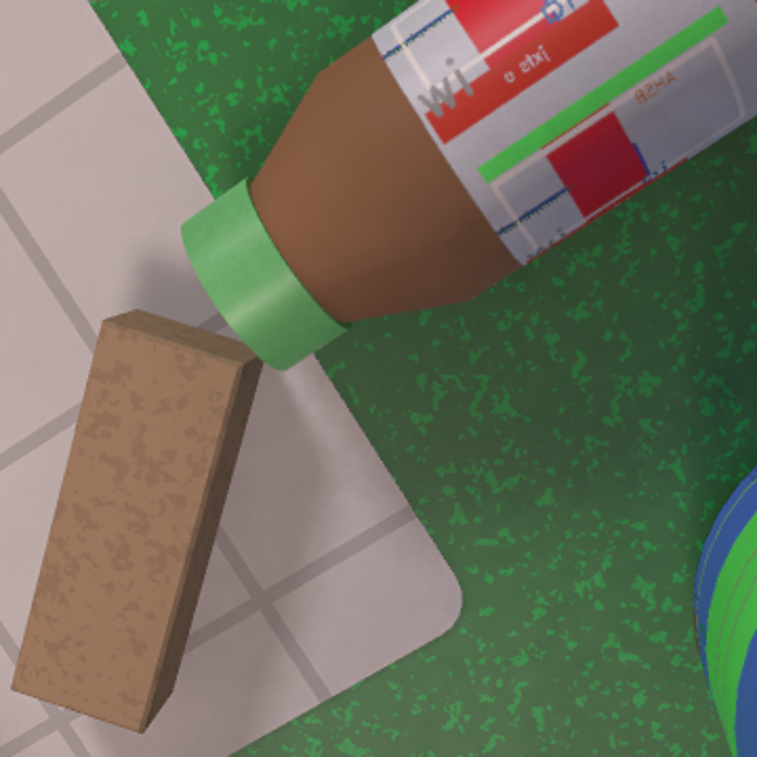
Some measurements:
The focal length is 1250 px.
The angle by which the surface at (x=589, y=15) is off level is 9 deg.
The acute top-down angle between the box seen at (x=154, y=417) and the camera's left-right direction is 74 deg.
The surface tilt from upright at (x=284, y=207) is 57 deg.
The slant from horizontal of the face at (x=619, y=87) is 18 deg.
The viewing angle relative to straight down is 11 deg.
